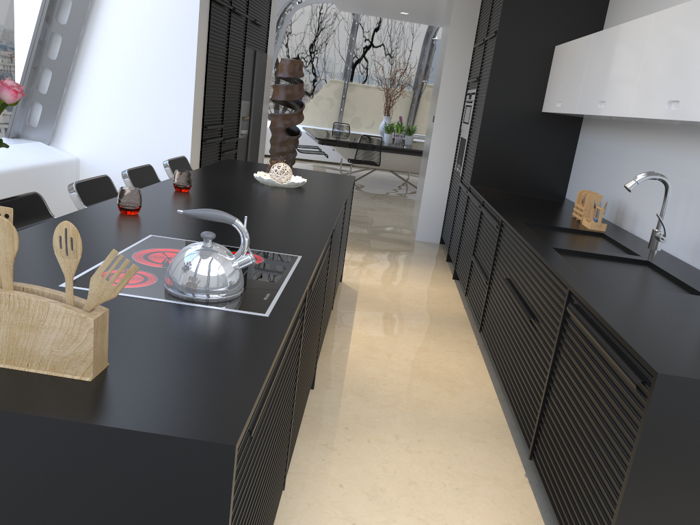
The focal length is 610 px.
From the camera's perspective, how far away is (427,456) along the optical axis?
2.60m

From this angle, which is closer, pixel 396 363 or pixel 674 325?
pixel 674 325

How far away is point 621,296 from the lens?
2.25 meters

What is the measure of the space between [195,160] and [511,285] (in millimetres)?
3199

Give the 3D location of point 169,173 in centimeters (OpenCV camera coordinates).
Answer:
(-125, -62, 421)

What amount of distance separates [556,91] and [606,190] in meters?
0.90

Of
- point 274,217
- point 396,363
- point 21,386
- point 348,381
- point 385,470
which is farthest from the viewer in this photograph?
point 396,363

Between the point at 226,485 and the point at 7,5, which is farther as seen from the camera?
the point at 7,5

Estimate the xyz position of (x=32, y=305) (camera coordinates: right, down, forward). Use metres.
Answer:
(-0.59, 0.08, 1.12)

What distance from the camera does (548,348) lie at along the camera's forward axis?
2489mm

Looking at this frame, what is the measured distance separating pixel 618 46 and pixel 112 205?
287 cm

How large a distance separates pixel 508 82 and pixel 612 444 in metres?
3.77

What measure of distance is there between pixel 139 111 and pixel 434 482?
4044mm

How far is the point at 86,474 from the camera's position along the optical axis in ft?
3.40

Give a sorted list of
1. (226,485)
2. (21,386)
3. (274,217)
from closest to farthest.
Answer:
(226,485)
(21,386)
(274,217)

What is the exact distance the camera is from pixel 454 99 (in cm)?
635

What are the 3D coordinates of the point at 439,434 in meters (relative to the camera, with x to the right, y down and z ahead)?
(0.41, 0.79, 2.79)

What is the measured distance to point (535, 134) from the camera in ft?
16.5

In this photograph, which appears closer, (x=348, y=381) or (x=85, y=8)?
(x=348, y=381)

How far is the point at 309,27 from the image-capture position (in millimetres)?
12164

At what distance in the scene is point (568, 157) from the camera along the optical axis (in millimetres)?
5056

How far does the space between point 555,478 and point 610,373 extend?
22.0 inches

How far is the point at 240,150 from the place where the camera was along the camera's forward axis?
6732 mm
